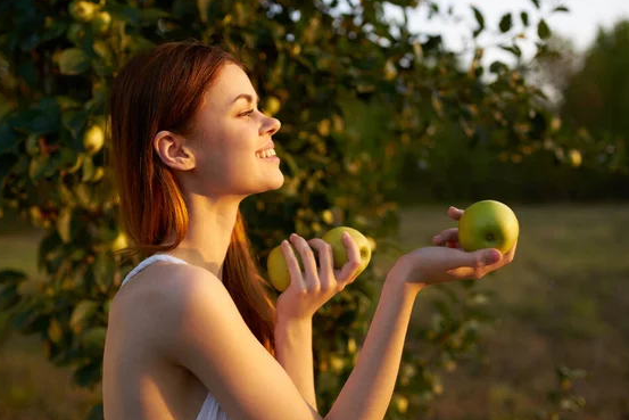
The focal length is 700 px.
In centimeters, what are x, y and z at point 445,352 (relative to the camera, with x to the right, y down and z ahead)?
(45, 49, 240)

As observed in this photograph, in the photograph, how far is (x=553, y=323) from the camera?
6.18 meters

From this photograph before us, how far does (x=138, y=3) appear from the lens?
1835mm

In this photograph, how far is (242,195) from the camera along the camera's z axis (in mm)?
1226

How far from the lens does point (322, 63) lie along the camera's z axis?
1826mm

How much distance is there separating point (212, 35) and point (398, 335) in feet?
3.35

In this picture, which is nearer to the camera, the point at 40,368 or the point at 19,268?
the point at 40,368

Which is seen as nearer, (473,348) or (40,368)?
(473,348)

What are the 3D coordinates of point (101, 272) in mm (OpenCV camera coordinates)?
(-501, 147, 1638)

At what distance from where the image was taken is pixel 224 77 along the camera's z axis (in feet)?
4.06

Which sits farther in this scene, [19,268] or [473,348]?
[19,268]

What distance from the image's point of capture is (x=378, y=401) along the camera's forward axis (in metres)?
1.11

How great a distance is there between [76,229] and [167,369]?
737 mm

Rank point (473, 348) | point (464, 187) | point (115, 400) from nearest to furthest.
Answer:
point (115, 400), point (473, 348), point (464, 187)

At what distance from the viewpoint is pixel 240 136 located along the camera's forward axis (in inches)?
47.2

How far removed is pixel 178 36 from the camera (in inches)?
69.1

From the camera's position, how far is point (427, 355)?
5.26 metres

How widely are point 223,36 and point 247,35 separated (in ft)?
0.20

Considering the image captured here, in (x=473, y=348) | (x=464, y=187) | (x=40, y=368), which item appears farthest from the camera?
(x=464, y=187)

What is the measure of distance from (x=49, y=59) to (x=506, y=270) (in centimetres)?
841

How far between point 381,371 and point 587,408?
10.9ft

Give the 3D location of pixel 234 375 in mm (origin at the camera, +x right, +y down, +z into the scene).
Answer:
(-120, 249, 1051)

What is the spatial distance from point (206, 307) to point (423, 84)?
1.09 metres
